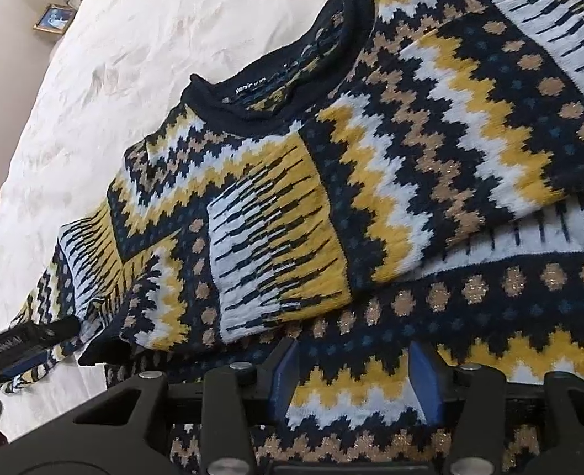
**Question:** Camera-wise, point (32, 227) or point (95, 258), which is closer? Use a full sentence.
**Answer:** Between point (32, 227) and point (95, 258), the one that comes first in depth is point (95, 258).

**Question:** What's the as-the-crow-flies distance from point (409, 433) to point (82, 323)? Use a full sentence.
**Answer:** Measured point to point, point (409, 433) and point (82, 323) are 0.308 m apart.

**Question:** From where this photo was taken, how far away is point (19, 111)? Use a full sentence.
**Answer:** Along the camera's viewing axis, point (19, 111) is 1.351 m out.

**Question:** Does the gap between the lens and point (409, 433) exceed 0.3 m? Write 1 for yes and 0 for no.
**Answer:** 0

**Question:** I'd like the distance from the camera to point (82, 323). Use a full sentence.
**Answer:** The depth at point (82, 323) is 0.342 m.

